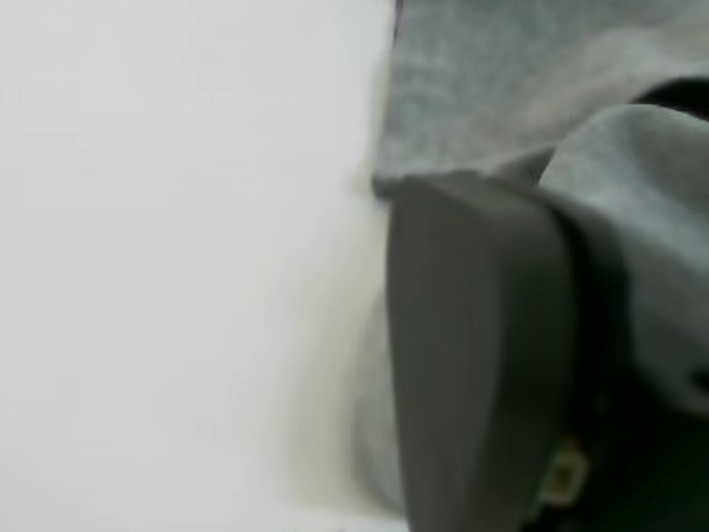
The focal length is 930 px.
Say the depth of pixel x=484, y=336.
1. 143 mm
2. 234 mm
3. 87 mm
3.
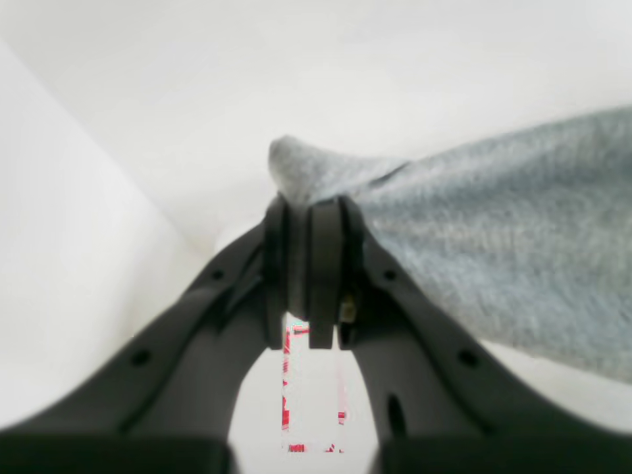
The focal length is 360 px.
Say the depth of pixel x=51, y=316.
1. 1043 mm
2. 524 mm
2.
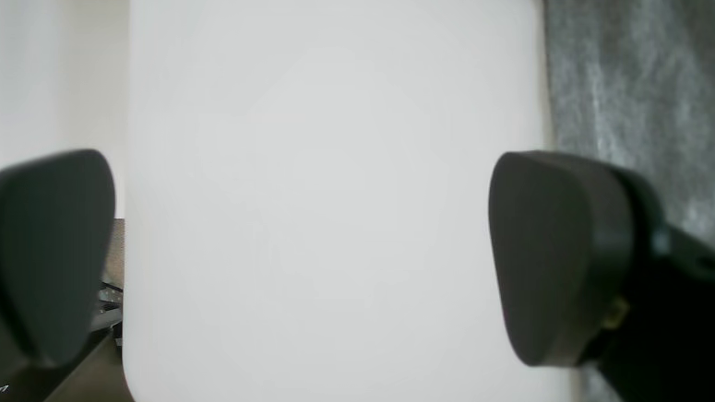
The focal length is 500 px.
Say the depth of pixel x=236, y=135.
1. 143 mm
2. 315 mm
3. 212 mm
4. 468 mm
2.
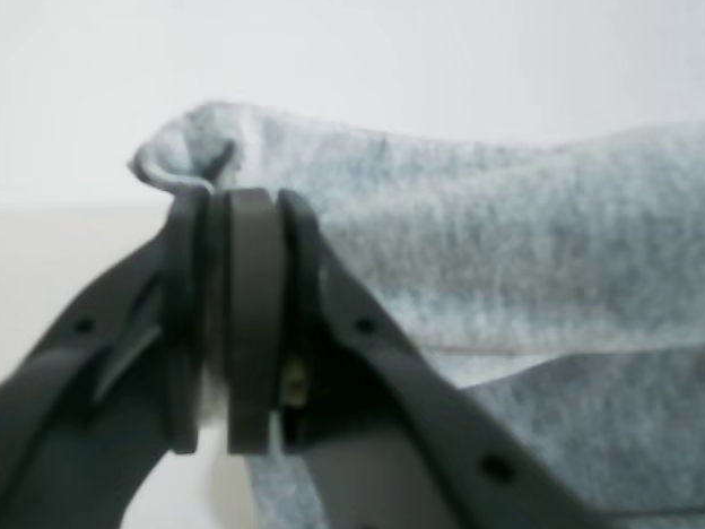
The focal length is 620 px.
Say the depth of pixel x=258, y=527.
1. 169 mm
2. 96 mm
1.
